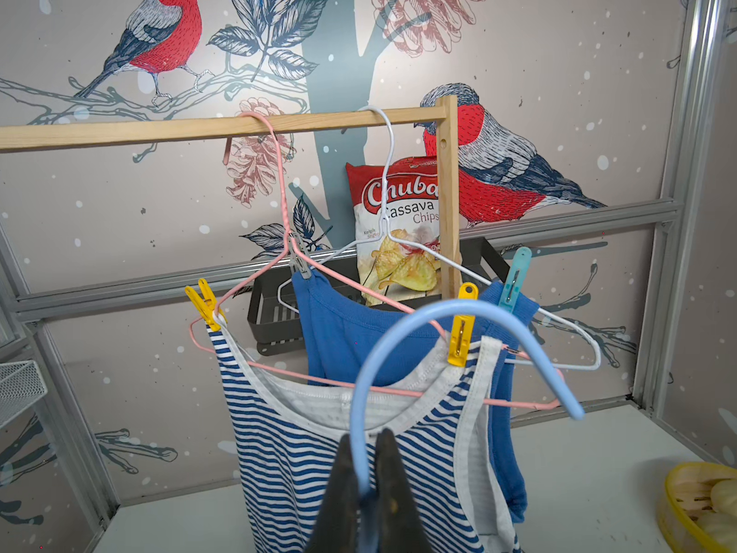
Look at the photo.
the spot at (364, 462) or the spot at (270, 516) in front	The spot at (364, 462)
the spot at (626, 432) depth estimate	66 cm
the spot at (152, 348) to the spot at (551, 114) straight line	85 cm
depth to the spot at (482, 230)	56 cm
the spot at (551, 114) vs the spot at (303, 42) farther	The spot at (551, 114)
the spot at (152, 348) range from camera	58 cm
